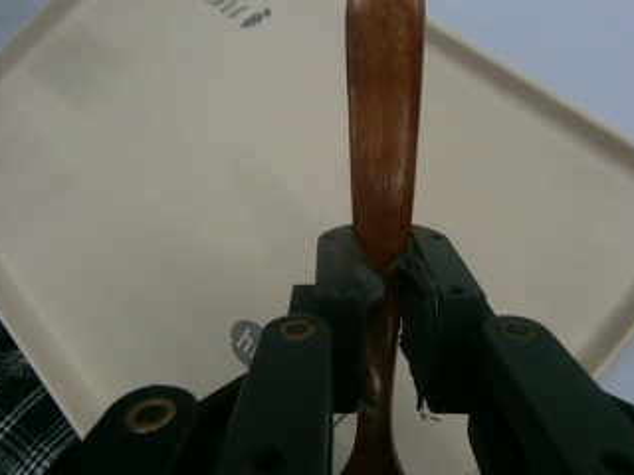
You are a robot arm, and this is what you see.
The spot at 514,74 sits 7.9 inches from the camera.
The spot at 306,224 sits 8.6 inches from the camera.
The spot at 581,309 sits 6.9 inches from the camera.
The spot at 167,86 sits 10.4 inches from the camera.
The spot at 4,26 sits 12.2 inches from the camera.
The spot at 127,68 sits 10.9 inches from the camera.
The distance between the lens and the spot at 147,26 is 11.1 inches.
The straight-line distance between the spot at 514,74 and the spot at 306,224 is 4.9 inches.
